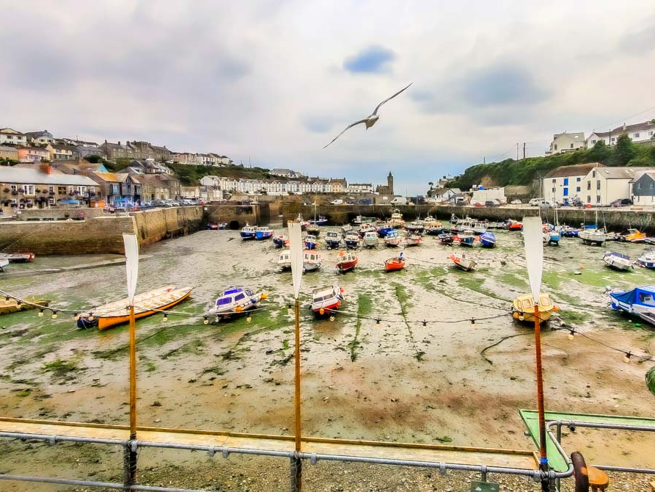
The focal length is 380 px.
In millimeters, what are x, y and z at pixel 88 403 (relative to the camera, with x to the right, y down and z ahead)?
(-5746, 3786, 9156)

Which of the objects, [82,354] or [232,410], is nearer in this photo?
[232,410]

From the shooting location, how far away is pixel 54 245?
30.5m

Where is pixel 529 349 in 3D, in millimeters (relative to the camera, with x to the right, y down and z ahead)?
(6278, 3223, 11713)

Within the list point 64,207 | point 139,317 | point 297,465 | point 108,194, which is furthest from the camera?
point 108,194

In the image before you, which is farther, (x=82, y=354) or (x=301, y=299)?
(x=301, y=299)

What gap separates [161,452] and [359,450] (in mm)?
4329

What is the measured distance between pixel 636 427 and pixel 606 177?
56.3m

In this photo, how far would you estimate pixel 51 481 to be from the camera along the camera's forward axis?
4051 mm

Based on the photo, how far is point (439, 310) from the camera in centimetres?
1625

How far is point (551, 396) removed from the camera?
8.84 metres

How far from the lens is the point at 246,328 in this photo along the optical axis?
14301 millimetres

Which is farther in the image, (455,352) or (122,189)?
(122,189)

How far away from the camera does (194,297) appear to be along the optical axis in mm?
18592

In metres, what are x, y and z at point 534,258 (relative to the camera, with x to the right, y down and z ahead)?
(2.12, 0.13, 3.87)

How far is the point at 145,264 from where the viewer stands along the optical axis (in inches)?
1105

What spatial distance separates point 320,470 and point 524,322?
10859 mm

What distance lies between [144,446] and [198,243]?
39311 mm

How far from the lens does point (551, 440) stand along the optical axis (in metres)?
4.36

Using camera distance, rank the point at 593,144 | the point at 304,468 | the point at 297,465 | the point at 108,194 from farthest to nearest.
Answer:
the point at 593,144 → the point at 108,194 → the point at 304,468 → the point at 297,465

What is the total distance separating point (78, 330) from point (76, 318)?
0.52 m

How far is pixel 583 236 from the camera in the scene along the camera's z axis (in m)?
33.7

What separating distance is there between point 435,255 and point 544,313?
1715 centimetres
